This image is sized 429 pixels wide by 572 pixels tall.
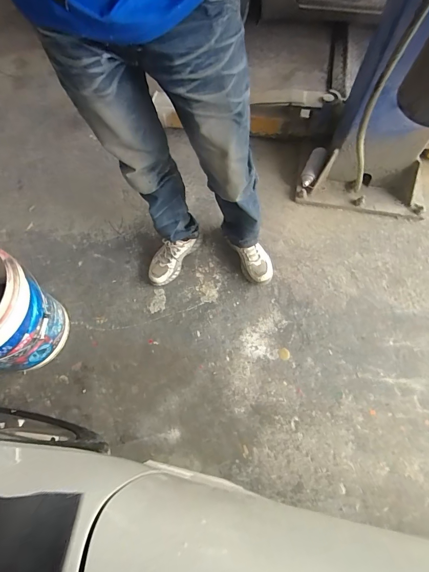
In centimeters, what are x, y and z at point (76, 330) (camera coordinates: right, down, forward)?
(-46.5, 14.9, 105.5)

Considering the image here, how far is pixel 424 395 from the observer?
0.957 metres

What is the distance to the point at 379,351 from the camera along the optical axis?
1006mm

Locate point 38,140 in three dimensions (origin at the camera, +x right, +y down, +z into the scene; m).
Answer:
(-0.777, -0.639, 1.384)

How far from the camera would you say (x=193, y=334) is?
3.440 ft

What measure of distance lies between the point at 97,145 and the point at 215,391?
1145 mm

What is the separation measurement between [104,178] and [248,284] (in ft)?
2.492

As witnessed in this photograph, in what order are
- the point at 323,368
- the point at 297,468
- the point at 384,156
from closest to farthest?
the point at 297,468 < the point at 323,368 < the point at 384,156

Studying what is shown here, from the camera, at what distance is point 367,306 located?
42.21 inches

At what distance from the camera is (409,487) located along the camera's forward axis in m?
0.857

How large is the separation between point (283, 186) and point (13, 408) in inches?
47.84

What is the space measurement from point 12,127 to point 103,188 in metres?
0.588

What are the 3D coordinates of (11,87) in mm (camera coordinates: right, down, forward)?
(-996, -974, 1539)

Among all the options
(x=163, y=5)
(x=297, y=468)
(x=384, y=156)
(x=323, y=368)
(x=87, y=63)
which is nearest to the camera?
(x=163, y=5)

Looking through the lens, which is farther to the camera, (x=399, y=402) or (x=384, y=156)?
(x=384, y=156)

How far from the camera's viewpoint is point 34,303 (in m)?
0.858

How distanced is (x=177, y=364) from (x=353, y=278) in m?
0.676

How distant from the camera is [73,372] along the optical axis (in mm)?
1006

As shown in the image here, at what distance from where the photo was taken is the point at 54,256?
1.157 meters

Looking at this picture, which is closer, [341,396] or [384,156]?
[341,396]

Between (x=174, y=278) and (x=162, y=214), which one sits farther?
(x=174, y=278)

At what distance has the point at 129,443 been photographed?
3.036 feet

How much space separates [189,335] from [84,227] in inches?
23.62
